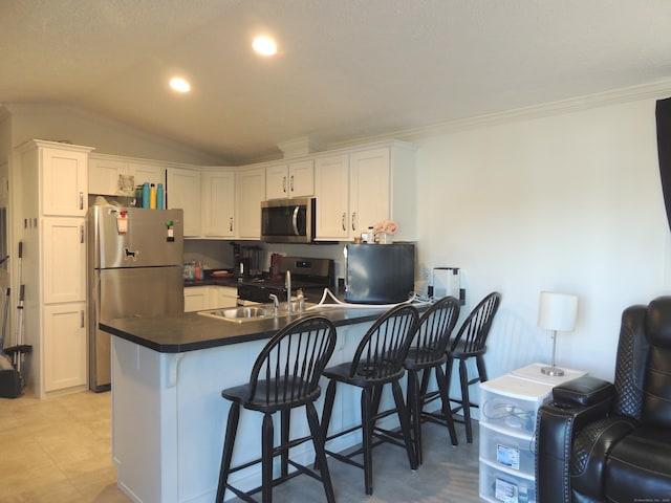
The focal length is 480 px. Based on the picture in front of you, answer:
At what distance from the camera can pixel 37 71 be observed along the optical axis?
3.59 m

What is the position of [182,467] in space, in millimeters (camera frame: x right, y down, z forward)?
(-748, 1061, 2373)

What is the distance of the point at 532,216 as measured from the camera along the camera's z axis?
11.1 ft

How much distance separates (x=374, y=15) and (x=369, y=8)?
0.06 meters

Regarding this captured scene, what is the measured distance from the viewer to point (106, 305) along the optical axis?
4.29 m

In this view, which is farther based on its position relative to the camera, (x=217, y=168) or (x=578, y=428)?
(x=217, y=168)

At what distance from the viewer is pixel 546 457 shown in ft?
7.44

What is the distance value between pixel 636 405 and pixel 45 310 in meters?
4.40

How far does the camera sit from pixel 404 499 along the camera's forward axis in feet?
8.44

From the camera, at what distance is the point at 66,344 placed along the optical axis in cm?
430

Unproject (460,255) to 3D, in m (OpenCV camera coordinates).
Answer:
(0.98, 0.03, 3.78)

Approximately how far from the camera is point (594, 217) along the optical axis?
3.07 meters

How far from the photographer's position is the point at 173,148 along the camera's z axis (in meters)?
5.46

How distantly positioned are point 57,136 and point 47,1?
2.39 metres

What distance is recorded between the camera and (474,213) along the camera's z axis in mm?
3689

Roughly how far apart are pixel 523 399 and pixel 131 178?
4.10 meters

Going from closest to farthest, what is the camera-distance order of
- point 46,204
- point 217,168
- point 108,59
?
point 108,59 < point 46,204 < point 217,168

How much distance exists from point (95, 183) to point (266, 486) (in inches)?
142

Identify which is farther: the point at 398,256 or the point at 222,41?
the point at 398,256

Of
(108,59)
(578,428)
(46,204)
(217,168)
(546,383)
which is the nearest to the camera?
(578,428)

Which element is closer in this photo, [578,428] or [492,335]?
[578,428]

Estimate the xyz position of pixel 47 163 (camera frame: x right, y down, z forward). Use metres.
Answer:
(-2.46, -0.75, 4.13)

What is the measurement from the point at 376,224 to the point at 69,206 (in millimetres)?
2715
